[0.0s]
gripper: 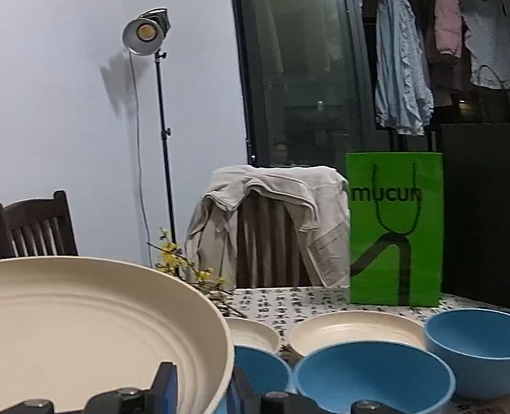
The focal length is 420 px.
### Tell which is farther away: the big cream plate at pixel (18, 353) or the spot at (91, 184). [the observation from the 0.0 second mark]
Comparing how far the big cream plate at pixel (18, 353) and the spot at (91, 184) are from the camera, the farther is the spot at (91, 184).

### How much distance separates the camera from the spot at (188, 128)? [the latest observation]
The spot at (188, 128) lies at roughly 2.1 meters from the camera.

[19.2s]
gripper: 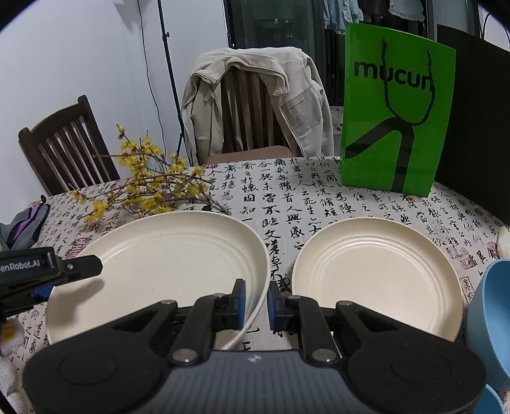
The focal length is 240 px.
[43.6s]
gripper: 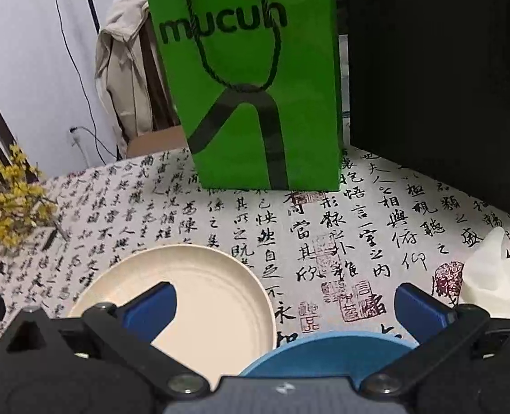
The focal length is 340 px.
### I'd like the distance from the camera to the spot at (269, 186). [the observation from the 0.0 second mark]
Looking through the camera, the spot at (269, 186) is about 1.5 meters away.

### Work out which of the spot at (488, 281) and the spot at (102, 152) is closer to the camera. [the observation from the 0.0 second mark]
Of the spot at (488, 281) and the spot at (102, 152), the one in front from the camera's view is the spot at (488, 281).

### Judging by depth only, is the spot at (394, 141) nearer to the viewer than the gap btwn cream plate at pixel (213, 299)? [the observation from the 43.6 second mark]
no

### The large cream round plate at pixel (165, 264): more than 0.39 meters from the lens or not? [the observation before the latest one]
no

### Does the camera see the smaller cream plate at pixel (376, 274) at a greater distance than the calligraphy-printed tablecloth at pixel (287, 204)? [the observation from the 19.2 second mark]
no

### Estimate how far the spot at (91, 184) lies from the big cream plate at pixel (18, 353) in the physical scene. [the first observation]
A string stretched from the big cream plate at pixel (18, 353) to the spot at (91, 184) would measure 1.6 meters.

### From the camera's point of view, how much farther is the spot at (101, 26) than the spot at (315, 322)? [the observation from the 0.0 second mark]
The range offset of the spot at (101, 26) beyond the spot at (315, 322) is 1.2 meters.

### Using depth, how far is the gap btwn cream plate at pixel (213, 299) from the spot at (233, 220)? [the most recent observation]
Taking depth into account, the gap btwn cream plate at pixel (213, 299) and the spot at (233, 220) are 0.1 meters apart.

